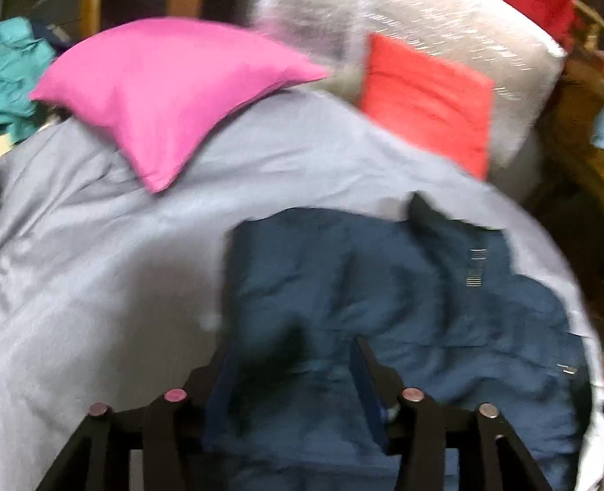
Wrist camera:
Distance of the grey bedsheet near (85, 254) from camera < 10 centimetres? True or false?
false
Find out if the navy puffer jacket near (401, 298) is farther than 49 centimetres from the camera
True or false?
false
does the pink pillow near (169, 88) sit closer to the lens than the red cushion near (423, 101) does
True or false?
true
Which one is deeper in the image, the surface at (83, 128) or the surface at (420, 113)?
surface at (420, 113)
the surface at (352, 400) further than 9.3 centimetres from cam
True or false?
true
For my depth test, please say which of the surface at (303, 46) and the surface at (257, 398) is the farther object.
surface at (303, 46)
